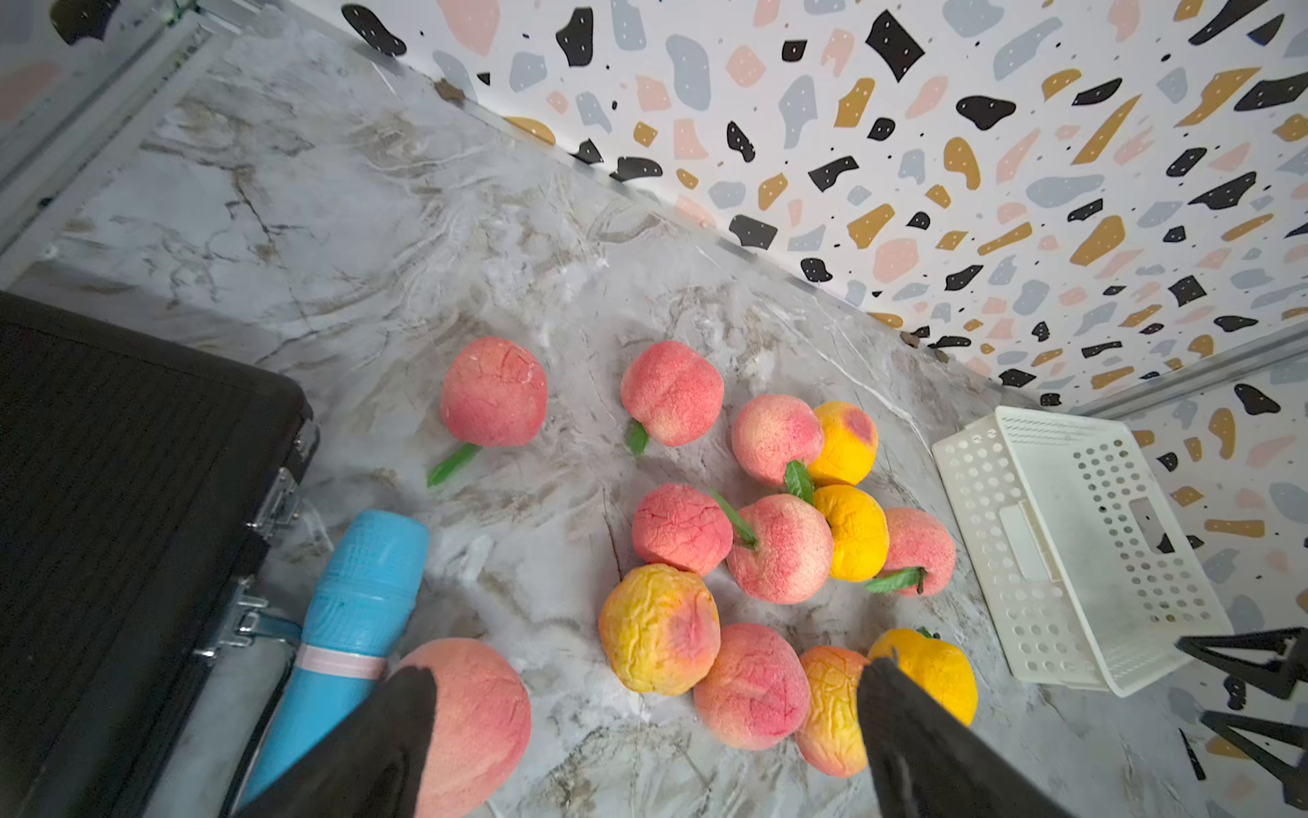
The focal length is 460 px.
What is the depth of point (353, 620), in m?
0.206
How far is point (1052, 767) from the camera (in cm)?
43.4
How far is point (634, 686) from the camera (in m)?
0.255
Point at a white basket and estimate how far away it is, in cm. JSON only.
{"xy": [1042, 552], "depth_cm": 43.1}
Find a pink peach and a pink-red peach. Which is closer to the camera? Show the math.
Pink peach: pixel (774, 430), depth ≈ 34.7 cm
Pink-red peach: pixel (497, 390), depth ≈ 26.7 cm
Comparison: 26.7 < 34.7
Answer: pink-red peach
